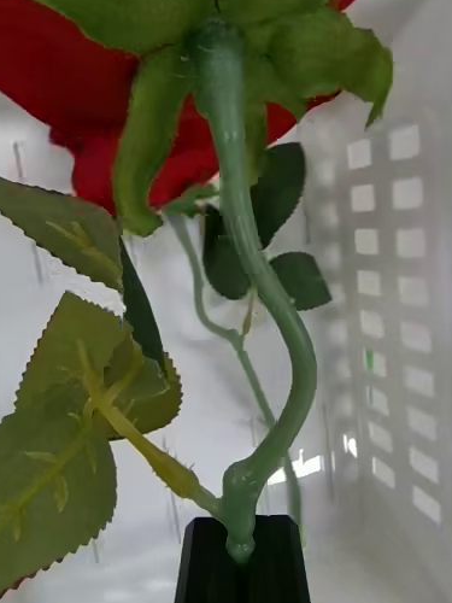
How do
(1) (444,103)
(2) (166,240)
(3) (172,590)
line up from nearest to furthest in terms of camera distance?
(1) (444,103) → (2) (166,240) → (3) (172,590)

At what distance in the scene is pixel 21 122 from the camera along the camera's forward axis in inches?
9.77

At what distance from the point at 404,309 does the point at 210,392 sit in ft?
0.415

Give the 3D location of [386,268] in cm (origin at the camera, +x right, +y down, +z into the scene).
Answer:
(9.3, -1.9, 27.4)

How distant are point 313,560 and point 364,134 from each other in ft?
0.929

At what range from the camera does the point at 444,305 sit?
23.7 cm

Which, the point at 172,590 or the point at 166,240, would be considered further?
the point at 172,590

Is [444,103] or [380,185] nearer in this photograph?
[444,103]

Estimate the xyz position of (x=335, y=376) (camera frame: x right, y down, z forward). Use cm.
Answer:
(7.4, 5.1, 32.1)

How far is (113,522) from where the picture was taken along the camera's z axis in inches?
11.60

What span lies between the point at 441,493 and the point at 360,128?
0.702 ft

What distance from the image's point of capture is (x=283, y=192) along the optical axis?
0.246m

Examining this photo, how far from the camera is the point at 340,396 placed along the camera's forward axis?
0.324 m

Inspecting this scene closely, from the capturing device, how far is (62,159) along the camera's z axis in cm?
25.6

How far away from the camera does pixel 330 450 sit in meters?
0.329

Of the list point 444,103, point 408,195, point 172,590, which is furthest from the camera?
point 172,590

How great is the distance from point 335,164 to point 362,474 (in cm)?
21.4

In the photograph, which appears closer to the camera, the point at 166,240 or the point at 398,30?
the point at 398,30

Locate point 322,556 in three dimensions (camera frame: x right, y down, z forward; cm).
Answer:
(6.7, 17.9, 33.1)

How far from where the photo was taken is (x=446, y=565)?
0.271 meters

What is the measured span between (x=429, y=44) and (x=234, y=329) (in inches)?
7.18

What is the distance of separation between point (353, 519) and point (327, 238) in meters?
0.200

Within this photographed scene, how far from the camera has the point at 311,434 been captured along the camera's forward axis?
32.2cm
